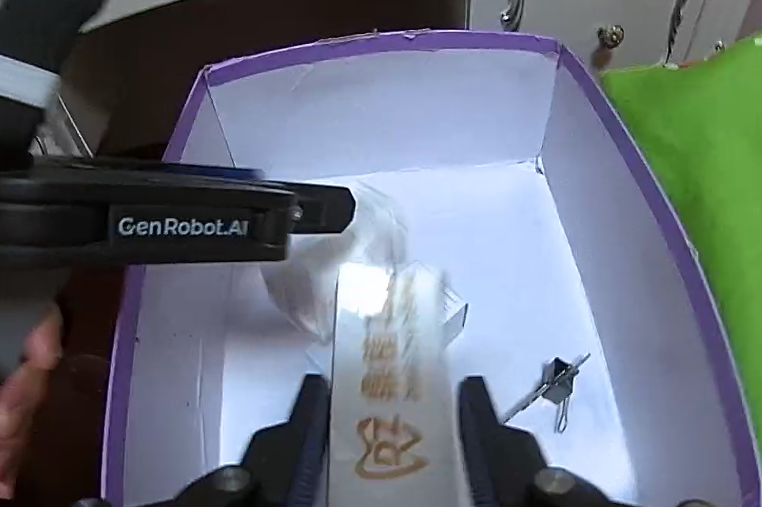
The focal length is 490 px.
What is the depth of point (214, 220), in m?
0.119
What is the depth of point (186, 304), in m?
0.251
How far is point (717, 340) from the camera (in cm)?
16.4
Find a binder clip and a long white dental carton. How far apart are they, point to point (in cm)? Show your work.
Binder clip: at (554, 389), depth ≈ 27.3 cm
Long white dental carton: at (392, 456), depth ≈ 10.4 cm
Gap across the image ≈ 10.1 cm
Depth gap = 27.3 − 10.4 = 16.9 cm
Straight-line distance = √(gap across the image² + depth gap²) = √(10.1² + 16.9²) = 19.7 cm
